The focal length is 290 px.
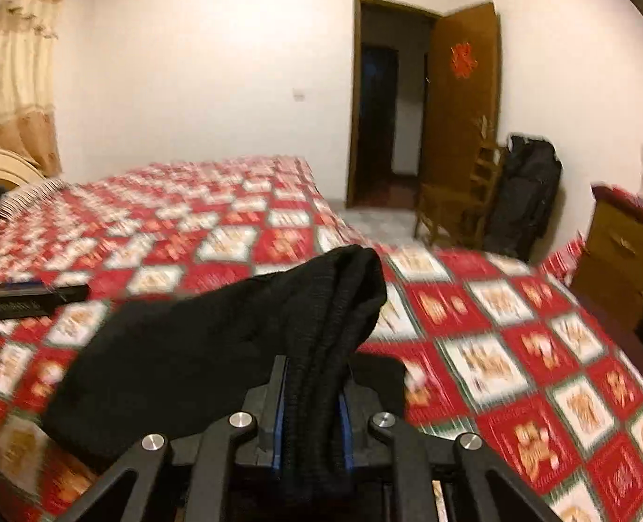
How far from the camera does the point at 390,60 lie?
3303 mm

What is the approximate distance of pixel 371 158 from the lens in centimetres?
385.5

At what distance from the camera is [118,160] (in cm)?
192.4

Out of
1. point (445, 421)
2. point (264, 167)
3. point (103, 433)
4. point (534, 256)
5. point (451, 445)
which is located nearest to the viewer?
point (451, 445)

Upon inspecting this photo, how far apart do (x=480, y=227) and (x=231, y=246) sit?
1763 millimetres

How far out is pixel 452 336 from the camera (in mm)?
278

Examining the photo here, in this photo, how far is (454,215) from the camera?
6.072 ft

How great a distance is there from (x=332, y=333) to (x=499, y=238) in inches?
71.82

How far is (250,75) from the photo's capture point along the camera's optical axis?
1.943 meters

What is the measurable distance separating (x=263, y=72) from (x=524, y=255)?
2.284 metres

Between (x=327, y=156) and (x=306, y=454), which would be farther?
(x=327, y=156)

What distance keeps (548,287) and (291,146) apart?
2.245 metres

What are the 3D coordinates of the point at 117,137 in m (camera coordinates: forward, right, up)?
(1.832, -1.702, 1.114)

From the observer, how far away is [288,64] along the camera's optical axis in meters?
1.958

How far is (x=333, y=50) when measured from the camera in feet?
6.387

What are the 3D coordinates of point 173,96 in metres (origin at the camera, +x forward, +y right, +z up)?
(1.847, -1.172, 1.384)

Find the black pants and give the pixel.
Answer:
(192, 342)

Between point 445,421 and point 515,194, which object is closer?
point 445,421
